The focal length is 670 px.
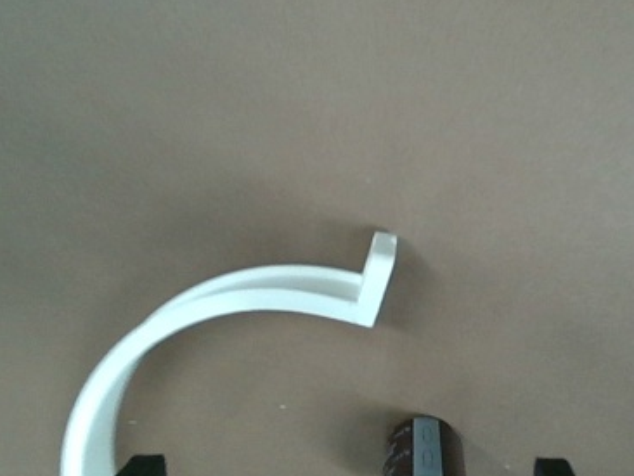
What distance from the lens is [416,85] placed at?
0.721 ft

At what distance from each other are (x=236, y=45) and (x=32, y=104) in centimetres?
7.5

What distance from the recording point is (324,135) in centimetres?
22.8

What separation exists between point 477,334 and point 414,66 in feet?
0.312

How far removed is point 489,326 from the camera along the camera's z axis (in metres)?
0.232

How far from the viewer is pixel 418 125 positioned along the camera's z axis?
22.2cm

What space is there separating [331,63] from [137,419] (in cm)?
15.0

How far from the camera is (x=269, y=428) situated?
25.3 cm

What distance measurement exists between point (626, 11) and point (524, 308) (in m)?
0.104

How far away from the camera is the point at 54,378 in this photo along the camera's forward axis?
26.2cm

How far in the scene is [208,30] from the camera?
227mm

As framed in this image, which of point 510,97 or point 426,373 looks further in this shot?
point 426,373

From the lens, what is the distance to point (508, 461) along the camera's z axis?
24.2cm

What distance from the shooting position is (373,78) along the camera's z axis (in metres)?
0.222

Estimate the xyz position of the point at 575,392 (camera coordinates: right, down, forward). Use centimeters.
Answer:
(9.3, 5.6, 23.2)

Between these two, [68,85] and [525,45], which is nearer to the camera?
[525,45]

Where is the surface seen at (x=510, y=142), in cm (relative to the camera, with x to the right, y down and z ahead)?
(6.4, -3.2, 21.9)

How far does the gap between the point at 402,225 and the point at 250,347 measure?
0.071 meters

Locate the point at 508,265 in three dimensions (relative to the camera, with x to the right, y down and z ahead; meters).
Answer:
(0.066, 0.010, 0.227)

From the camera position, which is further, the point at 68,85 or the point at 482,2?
the point at 68,85

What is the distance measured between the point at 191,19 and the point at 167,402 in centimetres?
13.7
